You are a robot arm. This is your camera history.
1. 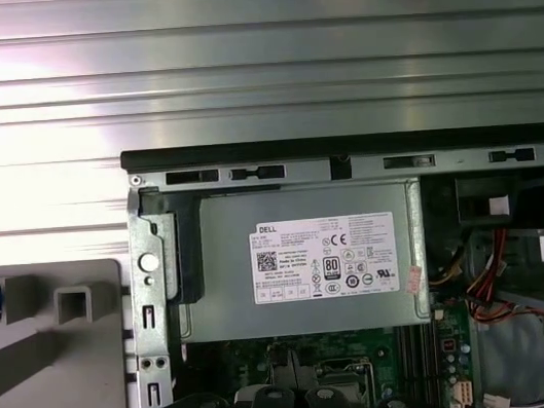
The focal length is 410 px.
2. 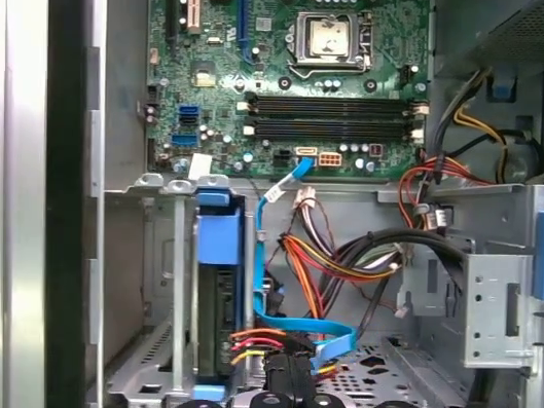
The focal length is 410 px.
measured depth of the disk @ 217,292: 22.6 centimetres
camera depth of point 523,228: 22.7 centimetres
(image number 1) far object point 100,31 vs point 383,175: point 100,31
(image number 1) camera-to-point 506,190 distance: 22.5 centimetres
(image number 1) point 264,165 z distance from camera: 20.8 centimetres
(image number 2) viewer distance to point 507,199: 24.3 centimetres
